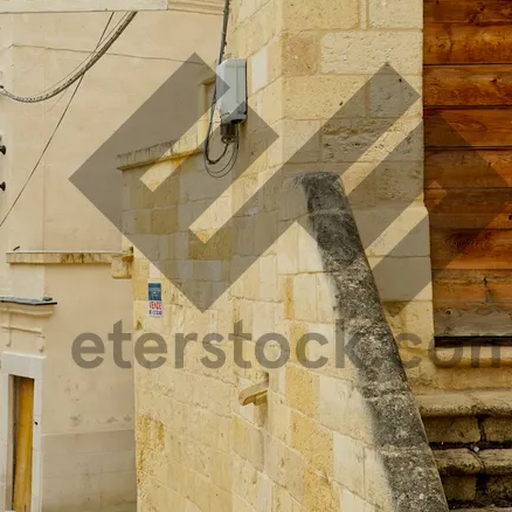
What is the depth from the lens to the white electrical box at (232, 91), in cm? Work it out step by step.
Edge pixels: (230, 59), (231, 123)
True span parallel to the image plane ≈ 32.6 cm
Apparent span = sqrt((231 - 230)^2 + (123 - 59)^2) = 64 px
Focal length ≈ 1100 px
Distance from the camera = focal length * true span / apparent span = 1100 * 32.6 / 64 = 560.3 cm
